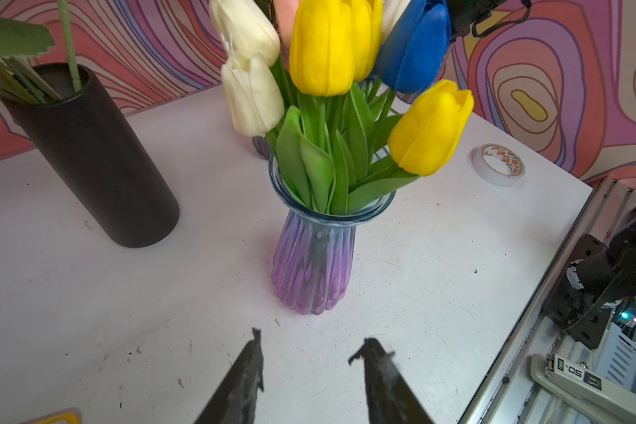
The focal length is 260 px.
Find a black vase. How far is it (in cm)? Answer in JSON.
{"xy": [80, 132], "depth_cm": 24.3}
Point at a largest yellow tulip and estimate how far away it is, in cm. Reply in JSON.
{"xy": [339, 15], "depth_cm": 11.4}
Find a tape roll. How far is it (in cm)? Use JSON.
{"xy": [499, 167], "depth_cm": 52.9}
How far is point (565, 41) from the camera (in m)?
0.524
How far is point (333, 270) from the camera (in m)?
0.275
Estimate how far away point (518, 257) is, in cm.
43.4
